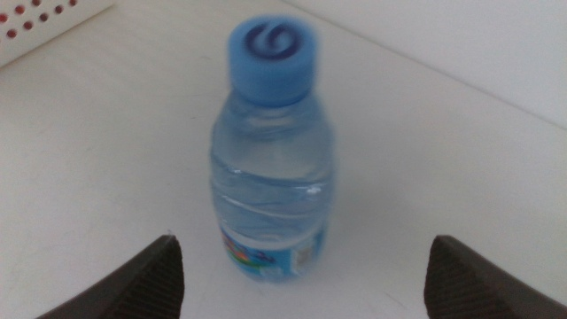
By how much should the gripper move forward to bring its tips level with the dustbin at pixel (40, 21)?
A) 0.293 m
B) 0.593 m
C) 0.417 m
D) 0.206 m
A)
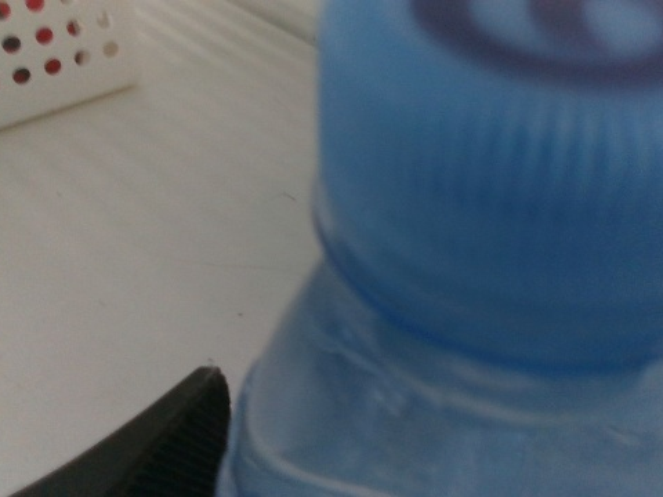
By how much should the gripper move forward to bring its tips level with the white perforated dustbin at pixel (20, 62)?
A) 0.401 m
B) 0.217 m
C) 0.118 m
B)
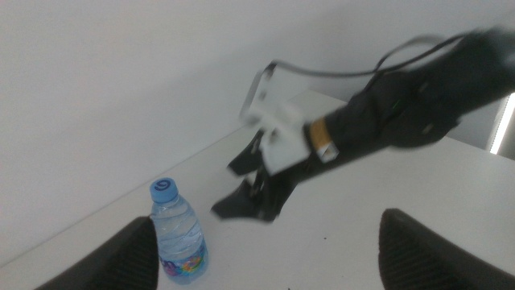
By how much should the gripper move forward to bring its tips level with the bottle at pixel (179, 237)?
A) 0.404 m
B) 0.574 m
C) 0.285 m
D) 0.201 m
C)
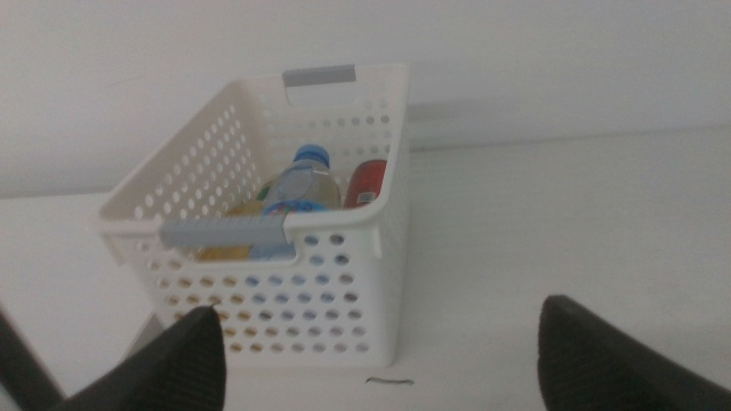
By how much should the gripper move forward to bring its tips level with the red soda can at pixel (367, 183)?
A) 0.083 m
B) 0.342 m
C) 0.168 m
B)
